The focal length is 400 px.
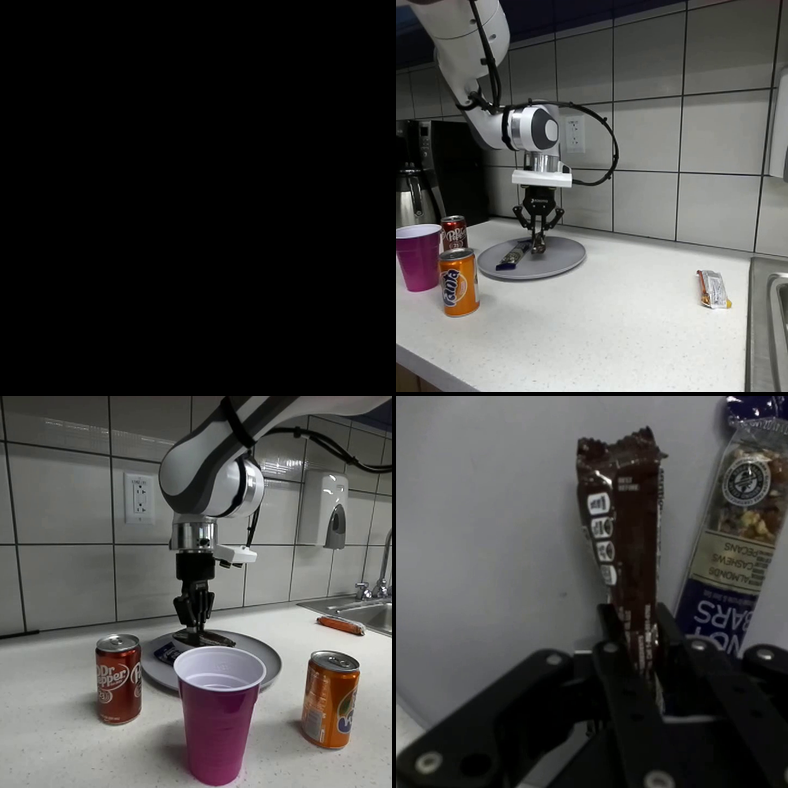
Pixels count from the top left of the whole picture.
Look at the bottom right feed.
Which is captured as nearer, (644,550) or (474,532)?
(644,550)

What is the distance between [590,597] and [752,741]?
121 mm

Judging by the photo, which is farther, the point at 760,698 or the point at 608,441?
the point at 608,441

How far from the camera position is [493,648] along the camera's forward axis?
192mm

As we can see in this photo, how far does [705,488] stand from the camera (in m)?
0.194

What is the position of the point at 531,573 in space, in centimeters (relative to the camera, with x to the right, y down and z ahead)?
(-2.9, -0.9, 18.8)

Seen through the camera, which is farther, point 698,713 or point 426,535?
point 426,535

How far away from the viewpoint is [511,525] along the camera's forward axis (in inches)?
7.13

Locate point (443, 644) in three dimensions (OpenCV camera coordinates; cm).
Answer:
(-7.0, 2.5, 18.4)

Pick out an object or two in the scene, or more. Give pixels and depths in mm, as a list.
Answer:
- purple-ended nut bar [745,521]: 190 mm
- grey plate [453,559]: 179 mm

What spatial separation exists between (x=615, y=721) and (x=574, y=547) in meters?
0.112

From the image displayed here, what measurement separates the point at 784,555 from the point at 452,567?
6.46 inches

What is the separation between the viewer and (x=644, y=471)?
119mm

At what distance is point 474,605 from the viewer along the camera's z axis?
7.29 inches

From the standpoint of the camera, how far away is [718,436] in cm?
18.9

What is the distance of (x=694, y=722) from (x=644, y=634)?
43 mm

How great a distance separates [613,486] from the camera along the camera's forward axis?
0.396ft

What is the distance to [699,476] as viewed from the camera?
0.192 meters
